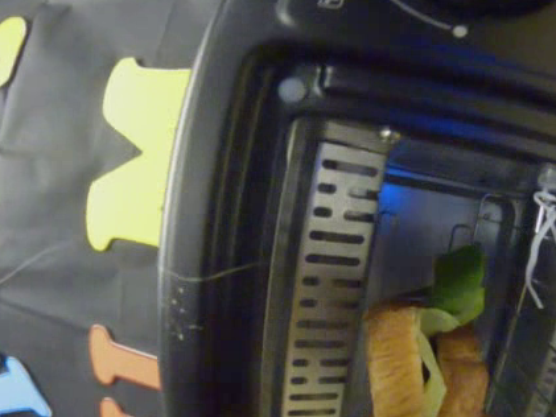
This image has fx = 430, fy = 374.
<question>Give me the range from the camera to the point at (60, 284).</question>
<answer>69.8 centimeters</answer>
<question>What is the depth value of the point at (78, 312)?</question>
<answer>68.0 centimeters</answer>
<question>Quick one: depth of the toaster oven at (490, 114)?</question>
<answer>7.8 centimeters</answer>
<question>What distance is there between the point at (156, 193) and the toaster oven at (490, 114)?</question>
<answer>59.7 centimeters</answer>
<question>How far does the camera sit from the point at (188, 5)?</question>
<answer>61.6 centimeters</answer>
